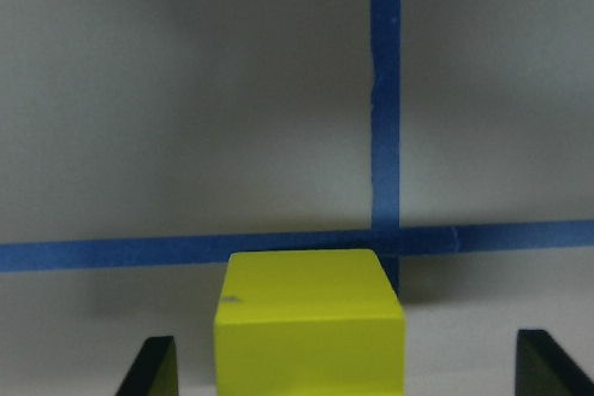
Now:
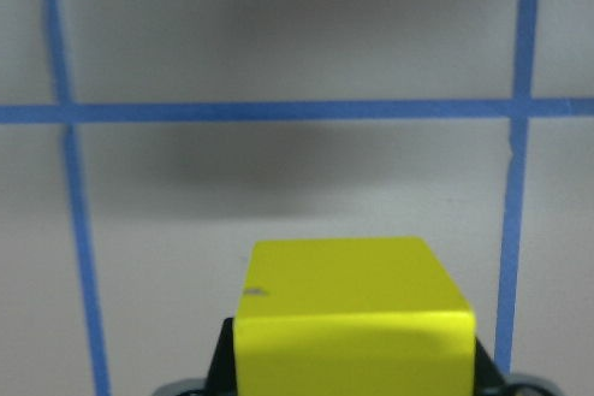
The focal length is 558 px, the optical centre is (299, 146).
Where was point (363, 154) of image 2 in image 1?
[156, 317]
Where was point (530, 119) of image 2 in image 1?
[399, 255]
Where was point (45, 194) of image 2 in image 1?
out of view
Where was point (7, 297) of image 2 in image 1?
out of view
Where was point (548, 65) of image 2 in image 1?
[422, 177]
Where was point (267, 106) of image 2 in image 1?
[0, 249]
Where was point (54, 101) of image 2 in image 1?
out of view
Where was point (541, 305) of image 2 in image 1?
out of view
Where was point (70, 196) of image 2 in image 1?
out of view
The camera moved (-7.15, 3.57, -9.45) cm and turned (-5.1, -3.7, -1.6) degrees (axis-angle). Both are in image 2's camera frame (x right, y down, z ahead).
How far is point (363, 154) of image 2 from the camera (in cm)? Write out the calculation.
Match in image 1: (156, 317)
Lens distortion: small
Without the rotation = (156, 317) rotated by (5.1, 3.7, 1.6) degrees = (193, 259)
Shift in x = 193 - 363 = -170 px
Pixels from centre = 193 - 299 = -106 px
Depth = (focal length · move right - pixels from centre · move ahead) / shift = (558 · (-7.15) - (-106) · (-9.45)) / (-170) = (-3989.7 - 1001.7) / (-170) = -4991.4 / (-170) = 29.4 cm
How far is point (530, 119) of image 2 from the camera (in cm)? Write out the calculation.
Match in image 1: (399, 255)
Lens distortion: small
Without the rotation = (399, 255) rotated by (5.1, 3.7, 1.6) degrees = (433, 209)
Shift in x = 433 - 530 = -97 px
Pixels from centre = 433 - 299 = 134 px
Depth = (focal length · move right - pixels from centre · move ahead) / shift = (558 · (-7.15) - 134 · (-9.45)) / (-97) = (-3989.7 - (-1266.3)) / (-97) = -2723.4 / (-97) = 28.1 cm
